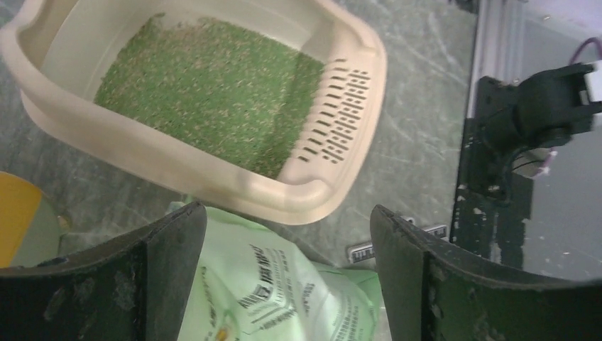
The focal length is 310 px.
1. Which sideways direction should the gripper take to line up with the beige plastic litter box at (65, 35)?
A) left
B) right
A)
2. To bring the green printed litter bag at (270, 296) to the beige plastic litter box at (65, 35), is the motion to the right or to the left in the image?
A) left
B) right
A)
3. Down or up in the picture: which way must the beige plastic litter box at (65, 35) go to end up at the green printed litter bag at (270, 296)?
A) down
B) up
A)
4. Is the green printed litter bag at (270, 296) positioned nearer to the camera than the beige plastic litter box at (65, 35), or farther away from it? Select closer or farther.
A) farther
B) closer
B)
